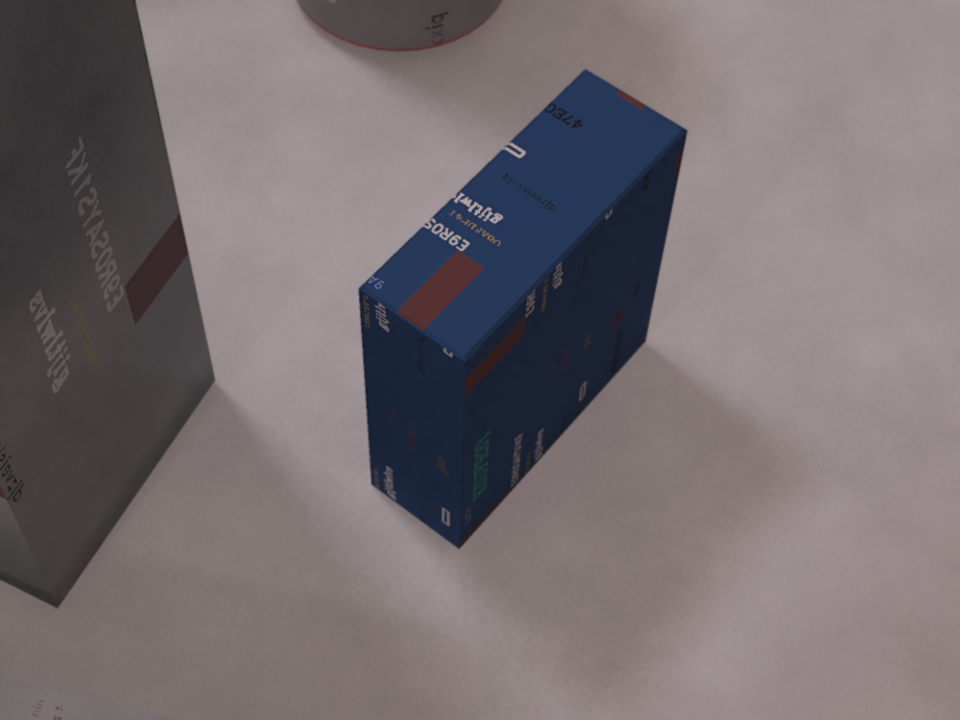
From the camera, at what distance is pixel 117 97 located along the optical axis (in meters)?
0.317

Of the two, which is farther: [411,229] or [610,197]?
[411,229]

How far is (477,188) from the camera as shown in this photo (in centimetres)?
34.9

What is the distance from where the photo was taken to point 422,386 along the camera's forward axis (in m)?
0.348

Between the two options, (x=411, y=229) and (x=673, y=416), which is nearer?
(x=673, y=416)

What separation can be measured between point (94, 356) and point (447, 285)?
78 mm

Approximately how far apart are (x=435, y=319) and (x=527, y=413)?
57mm

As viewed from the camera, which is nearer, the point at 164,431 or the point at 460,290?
the point at 460,290

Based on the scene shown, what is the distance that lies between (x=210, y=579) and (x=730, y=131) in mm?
194

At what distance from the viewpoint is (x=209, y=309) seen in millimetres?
434

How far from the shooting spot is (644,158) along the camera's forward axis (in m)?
0.355

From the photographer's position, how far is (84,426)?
361mm

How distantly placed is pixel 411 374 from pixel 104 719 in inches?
3.84

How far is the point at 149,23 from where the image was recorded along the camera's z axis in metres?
0.487

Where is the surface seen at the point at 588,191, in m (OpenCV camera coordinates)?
(0.023, -0.035, 0.350)

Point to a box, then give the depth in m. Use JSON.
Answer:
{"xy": [516, 304], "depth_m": 0.334}

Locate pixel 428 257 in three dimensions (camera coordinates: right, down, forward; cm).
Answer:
(-1.1, -2.1, 33.9)

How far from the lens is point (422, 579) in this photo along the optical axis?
1.294ft
